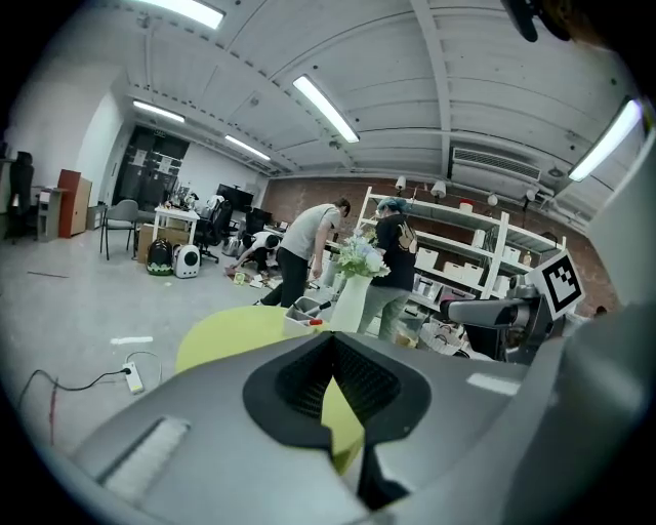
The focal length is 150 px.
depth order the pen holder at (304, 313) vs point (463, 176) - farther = point (463, 176)
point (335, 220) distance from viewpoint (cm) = 120
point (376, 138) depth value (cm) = 217
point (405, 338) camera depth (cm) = 156
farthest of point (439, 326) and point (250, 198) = point (250, 198)
